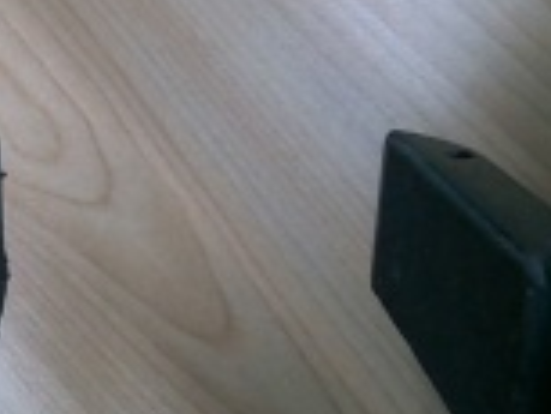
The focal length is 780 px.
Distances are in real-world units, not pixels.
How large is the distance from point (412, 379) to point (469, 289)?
8.3 centimetres

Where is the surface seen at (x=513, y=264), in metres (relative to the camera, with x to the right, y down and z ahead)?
(0.021, 0.005, 0.079)

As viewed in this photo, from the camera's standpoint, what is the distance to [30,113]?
155mm

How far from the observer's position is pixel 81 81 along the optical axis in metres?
0.16

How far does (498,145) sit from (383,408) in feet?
0.20

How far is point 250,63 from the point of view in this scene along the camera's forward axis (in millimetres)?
166

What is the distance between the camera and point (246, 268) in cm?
16.1

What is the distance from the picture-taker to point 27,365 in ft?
0.49

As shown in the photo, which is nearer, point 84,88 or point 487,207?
point 487,207

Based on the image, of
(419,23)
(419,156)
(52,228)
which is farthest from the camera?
(419,23)

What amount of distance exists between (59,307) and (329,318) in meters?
0.05

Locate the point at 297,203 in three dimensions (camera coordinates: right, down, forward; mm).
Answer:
(4, -1, 165)

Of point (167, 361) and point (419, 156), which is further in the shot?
point (167, 361)

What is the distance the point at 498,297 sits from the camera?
81 millimetres

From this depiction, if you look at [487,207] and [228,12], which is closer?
[487,207]

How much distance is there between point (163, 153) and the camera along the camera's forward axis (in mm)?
160

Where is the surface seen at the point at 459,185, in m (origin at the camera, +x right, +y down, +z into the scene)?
(0.019, -0.003, 0.090)

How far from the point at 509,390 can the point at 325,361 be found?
0.08m

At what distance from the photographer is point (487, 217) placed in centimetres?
8.4

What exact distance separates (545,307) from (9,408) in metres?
0.11

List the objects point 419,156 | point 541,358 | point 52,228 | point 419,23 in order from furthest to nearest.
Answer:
point 419,23 > point 52,228 > point 419,156 > point 541,358

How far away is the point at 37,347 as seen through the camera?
0.15m
